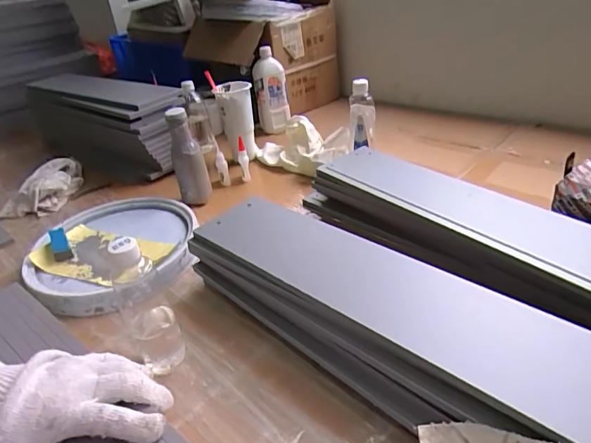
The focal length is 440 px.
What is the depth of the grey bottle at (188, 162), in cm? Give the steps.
Edges: (174, 107), (200, 205)
Real size ≈ 20.8 cm
Size in the image = √((200 − 174)² + (205 − 107)²) = 101 px
Distance = focal length × real size ÷ size in the image = 440 × 20.8 ÷ 101 = 90.6 cm
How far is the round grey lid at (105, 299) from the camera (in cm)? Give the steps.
Edges: (26, 289), (198, 222)
Real size ≈ 33.4 cm
Size in the image = √((198 − 26)² + (289 − 222)²) = 185 px
Distance = focal length × real size ÷ size in the image = 440 × 33.4 ÷ 185 = 79.4 cm
